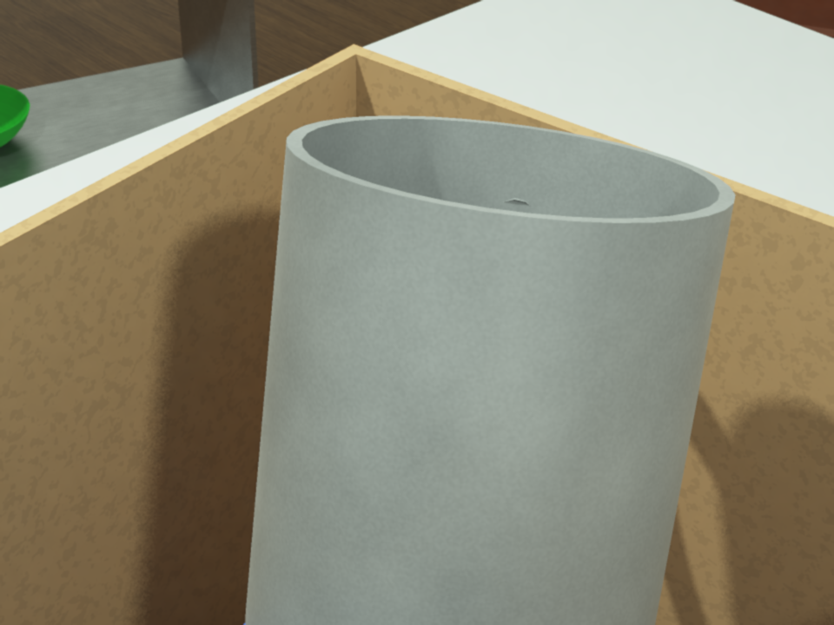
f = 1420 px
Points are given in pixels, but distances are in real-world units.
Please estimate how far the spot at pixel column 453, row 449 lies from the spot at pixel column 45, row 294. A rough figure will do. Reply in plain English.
roughly 13 cm
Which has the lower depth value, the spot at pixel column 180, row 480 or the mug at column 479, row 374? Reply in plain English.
Should be the mug at column 479, row 374.
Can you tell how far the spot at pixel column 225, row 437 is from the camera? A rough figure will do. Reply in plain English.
It's 43 cm away.
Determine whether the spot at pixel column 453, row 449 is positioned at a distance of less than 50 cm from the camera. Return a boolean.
True
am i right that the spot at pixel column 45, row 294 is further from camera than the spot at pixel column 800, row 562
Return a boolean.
False
